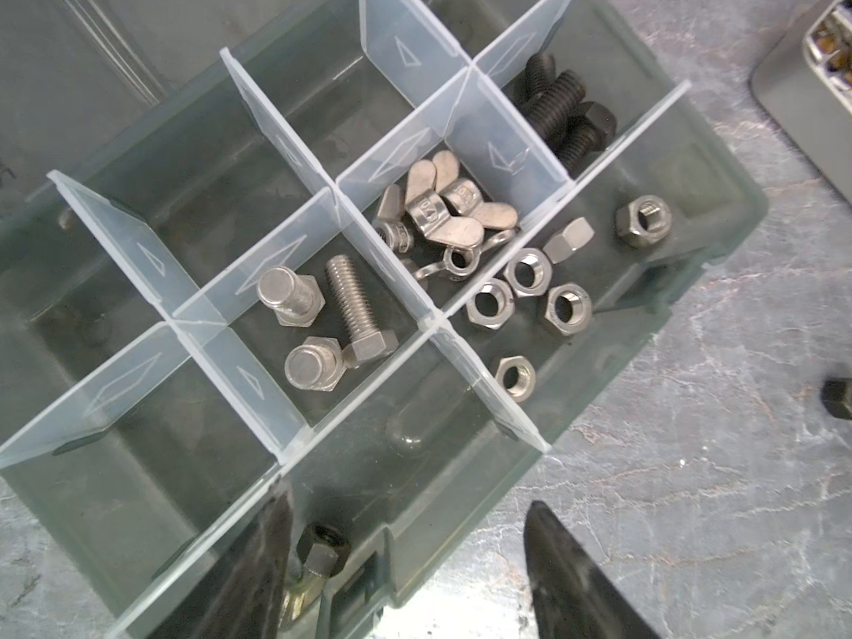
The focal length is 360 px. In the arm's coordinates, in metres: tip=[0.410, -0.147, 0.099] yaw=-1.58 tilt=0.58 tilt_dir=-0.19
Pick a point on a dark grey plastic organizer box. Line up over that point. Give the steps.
Dark grey plastic organizer box: at (99, 329)
Spot straight below the gripper: (382, 436)
Gap right in the image ≈ -0.135 m
Gap up in the image ≈ 0.051 m
Image right, in the arm's axes = (cos(yaw), sin(yaw)) = (cos(-1.58), sin(-1.58)) = (-0.009, -1.000)
Image up, in the arm's axes = (-sin(yaw), cos(yaw)) = (1.000, -0.009)
Move = gap right × image right + gap up × image up = -0.135 × (-0.009, -1.000) + 0.051 × (1.000, -0.009) = (0.052, 0.135) m
Goal = tip + move = (0.410, -0.147) + (0.052, 0.135) = (0.462, -0.012) m
Length of the move = √(0.052² + 0.135²) = 0.145 m
Already lined up (within 0.02 m)? 0.145 ≥ 0.02, so no
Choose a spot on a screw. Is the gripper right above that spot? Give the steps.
Screw: at (375, 343)
Spot straight below the gripper: (382, 436)
Gap right in the image ≈ -0.004 m
Gap up in the image ≈ 0.044 m
Image right, in the arm's axes = (cos(yaw), sin(yaw)) = (cos(-1.58), sin(-1.58)) = (-0.009, -1.000)
Image up, in the arm's axes = (-sin(yaw), cos(yaw)) = (1.000, -0.009)
Move = gap right × image right + gap up × image up = -0.004 × (-0.009, -1.000) + 0.044 × (1.000, -0.009) = (0.044, 0.004) m
Goal = tip + move = (0.410, -0.147) + (0.044, 0.004) = (0.454, -0.143) m
Length of the move = √(0.044² + 0.004²) = 0.044 m
Lined up (within 0.02 m)? 0.044 ≥ 0.02, so no
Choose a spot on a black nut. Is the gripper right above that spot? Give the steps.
Black nut: at (325, 549)
Spot straight below the gripper: (382, 436)
Gap right in the image ≈ -0.026 m
Gap up in the image ≈ -0.038 m
Image right, in the arm's axes = (cos(yaw), sin(yaw)) = (cos(-1.58), sin(-1.58)) = (-0.009, -1.000)
Image up, in the arm's axes = (-sin(yaw), cos(yaw)) = (1.000, -0.009)
Move = gap right × image right + gap up × image up = -0.026 × (-0.009, -1.000) + (-0.038) × (1.000, -0.009) = (-0.038, 0.026) m
Goal = tip + move = (0.410, -0.147) + (-0.038, 0.026) = (0.372, -0.121) m
Length of the move = √((-0.038)² + 0.026²) = 0.046 m
Lined up (within 0.02 m)? 0.046 ≥ 0.02, so no
